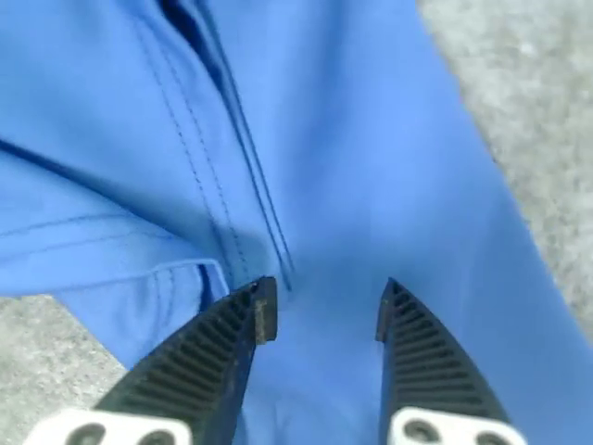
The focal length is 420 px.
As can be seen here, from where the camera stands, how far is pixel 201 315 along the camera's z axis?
0.355ft

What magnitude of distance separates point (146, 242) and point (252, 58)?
2.41 inches

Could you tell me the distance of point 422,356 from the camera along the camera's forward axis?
96 mm

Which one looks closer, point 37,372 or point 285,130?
point 285,130

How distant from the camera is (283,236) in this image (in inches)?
5.18

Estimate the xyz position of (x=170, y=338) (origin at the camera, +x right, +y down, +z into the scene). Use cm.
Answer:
(-3.2, 2.7, 9.8)

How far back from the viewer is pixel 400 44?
116mm

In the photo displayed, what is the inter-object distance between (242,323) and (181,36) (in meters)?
0.08

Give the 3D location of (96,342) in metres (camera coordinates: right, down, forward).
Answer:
(-0.077, 0.044, 0.154)

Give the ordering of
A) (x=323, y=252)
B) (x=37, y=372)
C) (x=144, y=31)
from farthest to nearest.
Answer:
(x=37, y=372) > (x=323, y=252) > (x=144, y=31)

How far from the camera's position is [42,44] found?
0.11m

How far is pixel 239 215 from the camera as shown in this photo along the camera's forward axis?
129 mm

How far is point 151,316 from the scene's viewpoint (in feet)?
0.46

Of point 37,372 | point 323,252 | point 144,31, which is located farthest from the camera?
point 37,372

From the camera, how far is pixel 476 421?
7.4cm

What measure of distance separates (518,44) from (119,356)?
16.3 cm

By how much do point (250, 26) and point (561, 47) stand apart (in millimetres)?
91

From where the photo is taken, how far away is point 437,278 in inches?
5.39

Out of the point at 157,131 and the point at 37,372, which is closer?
the point at 157,131

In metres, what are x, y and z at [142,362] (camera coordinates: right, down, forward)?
(-0.035, 0.030, 0.090)

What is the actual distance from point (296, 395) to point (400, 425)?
8.4 centimetres

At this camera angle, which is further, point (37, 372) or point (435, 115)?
point (37, 372)
